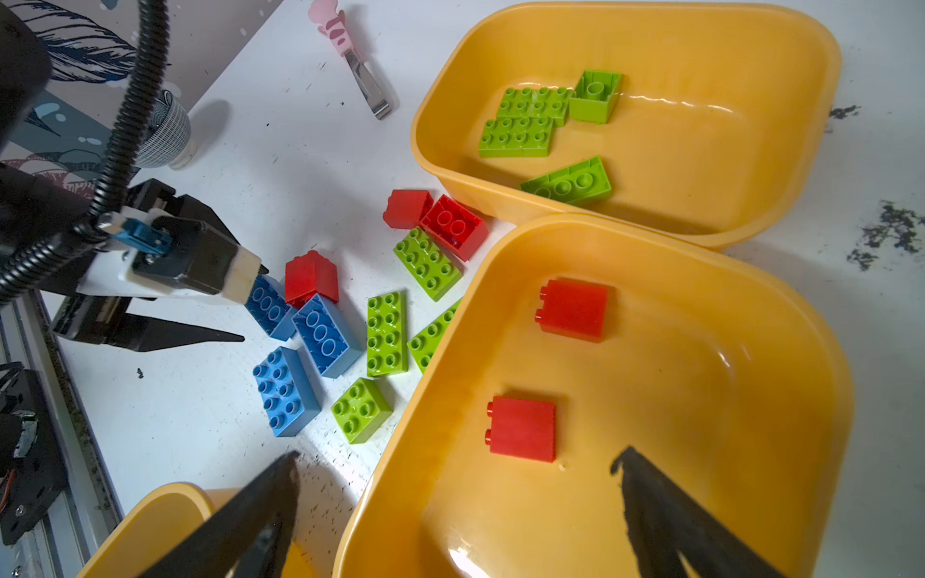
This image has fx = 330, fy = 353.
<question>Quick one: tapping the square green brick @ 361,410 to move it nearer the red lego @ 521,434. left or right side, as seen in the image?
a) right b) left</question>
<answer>b) left</answer>
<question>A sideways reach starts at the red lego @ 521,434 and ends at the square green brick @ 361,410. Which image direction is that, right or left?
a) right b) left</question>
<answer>b) left</answer>
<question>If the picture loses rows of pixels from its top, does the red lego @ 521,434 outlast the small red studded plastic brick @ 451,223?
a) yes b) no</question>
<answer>a) yes</answer>
